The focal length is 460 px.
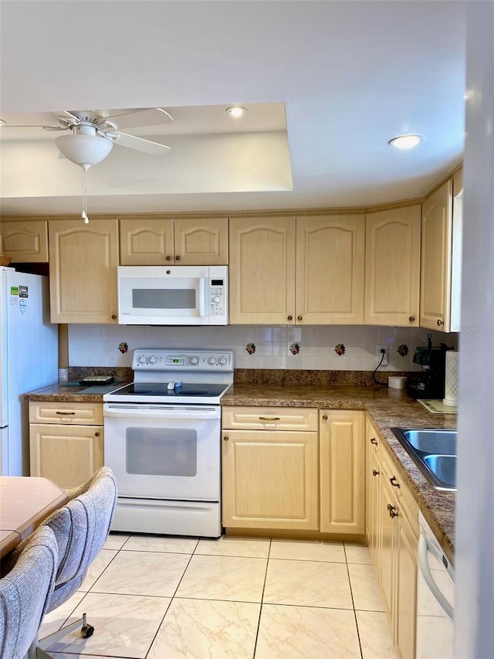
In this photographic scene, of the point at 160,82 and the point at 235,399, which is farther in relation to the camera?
the point at 235,399

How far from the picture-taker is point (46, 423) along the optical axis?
300cm

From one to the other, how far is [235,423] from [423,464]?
1365mm

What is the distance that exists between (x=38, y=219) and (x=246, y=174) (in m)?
1.59

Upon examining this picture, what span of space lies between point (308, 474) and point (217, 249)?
1.54 metres

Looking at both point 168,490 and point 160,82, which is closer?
point 160,82

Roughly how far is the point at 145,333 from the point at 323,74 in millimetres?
2493

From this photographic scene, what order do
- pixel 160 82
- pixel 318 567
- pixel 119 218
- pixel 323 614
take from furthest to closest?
pixel 119 218
pixel 318 567
pixel 323 614
pixel 160 82

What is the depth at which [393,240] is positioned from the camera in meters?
2.79

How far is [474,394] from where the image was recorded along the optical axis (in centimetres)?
54

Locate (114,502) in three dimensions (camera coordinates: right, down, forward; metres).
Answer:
(-0.49, 0.64, 1.70)

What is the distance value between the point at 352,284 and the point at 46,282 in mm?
2143

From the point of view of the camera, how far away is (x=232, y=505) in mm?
2848

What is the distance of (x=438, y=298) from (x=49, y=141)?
231cm

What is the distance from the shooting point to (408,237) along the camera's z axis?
272cm

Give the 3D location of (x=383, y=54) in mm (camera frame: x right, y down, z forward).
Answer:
(341, -687, 1150)

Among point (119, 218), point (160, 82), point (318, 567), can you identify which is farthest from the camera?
point (119, 218)

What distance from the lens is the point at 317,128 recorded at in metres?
1.62

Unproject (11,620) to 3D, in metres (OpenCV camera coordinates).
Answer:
(-0.55, 0.67, 1.06)

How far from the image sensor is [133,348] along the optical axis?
3.45 meters

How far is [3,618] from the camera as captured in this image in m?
1.04

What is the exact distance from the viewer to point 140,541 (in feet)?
9.29
